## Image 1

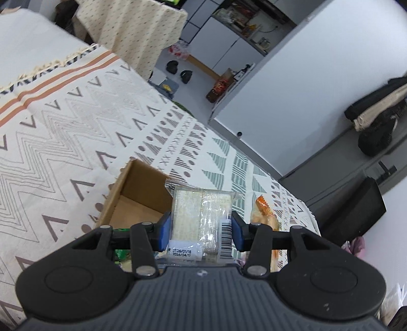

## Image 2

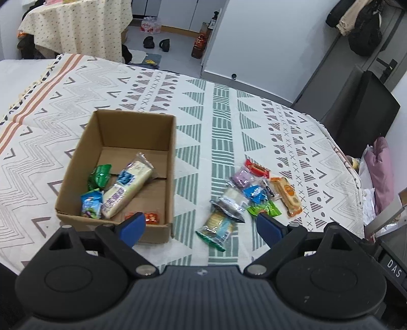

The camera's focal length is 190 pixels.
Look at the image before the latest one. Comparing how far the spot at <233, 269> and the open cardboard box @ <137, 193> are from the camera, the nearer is the spot at <233, 269>.
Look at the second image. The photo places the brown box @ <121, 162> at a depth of 34.0cm.
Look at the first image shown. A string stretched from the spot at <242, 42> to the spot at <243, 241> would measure 258.0cm.
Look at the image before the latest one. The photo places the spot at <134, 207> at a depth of 30.3cm.
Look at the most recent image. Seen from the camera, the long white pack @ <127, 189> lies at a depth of 27.9cm.
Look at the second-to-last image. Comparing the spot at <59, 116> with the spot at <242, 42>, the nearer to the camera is the spot at <59, 116>.
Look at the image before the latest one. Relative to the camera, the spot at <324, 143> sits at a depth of 143.7cm.
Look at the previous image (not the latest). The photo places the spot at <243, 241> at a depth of 10.1cm.
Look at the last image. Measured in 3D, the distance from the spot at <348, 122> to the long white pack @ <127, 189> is 83.0cm.
